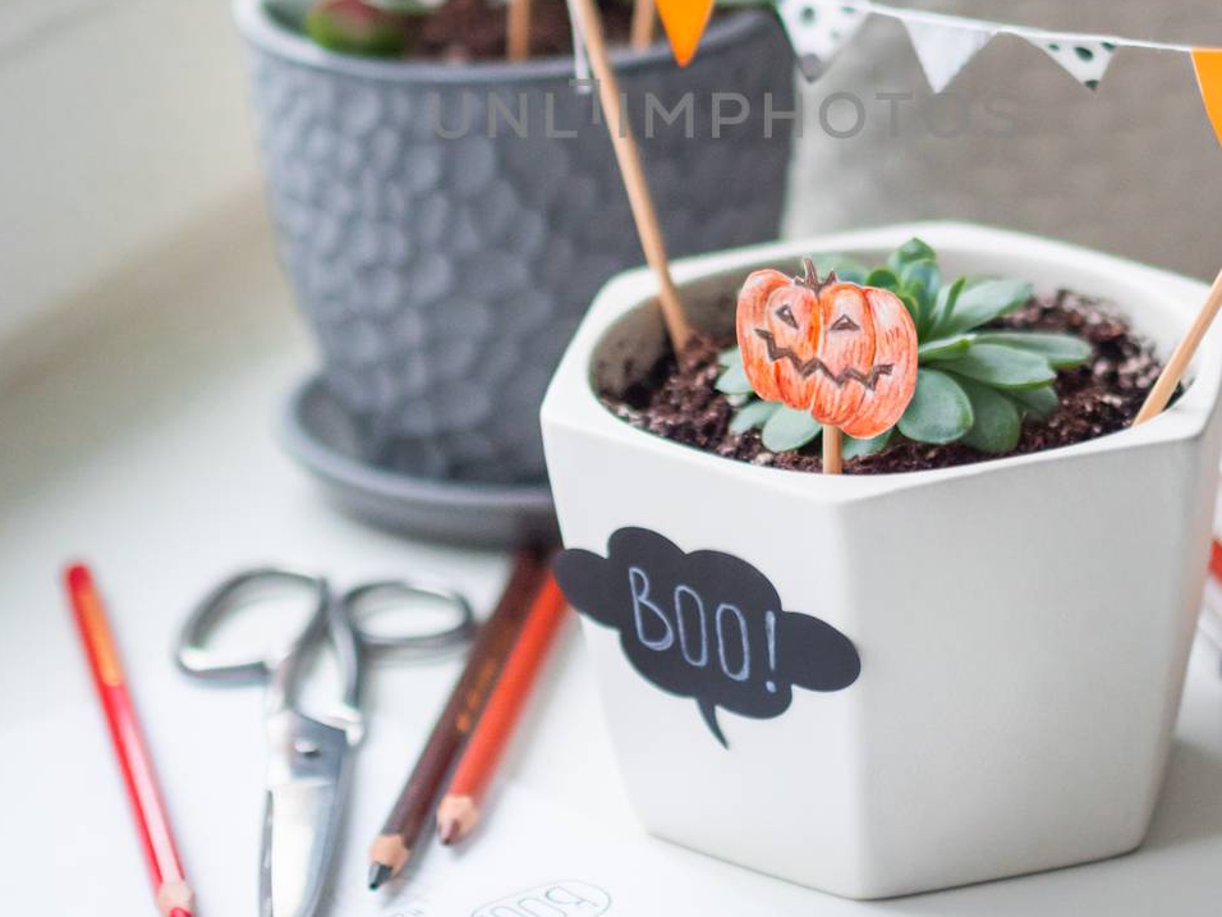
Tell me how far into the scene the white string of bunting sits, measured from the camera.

It's about 63.6 cm away.

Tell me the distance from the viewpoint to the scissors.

That's 66.2 cm.

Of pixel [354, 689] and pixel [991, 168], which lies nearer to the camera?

Pixel [354, 689] sits closer.

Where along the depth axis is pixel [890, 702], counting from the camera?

Maybe 60.4 cm.

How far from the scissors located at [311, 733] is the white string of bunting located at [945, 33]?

It's about 18.5 cm.

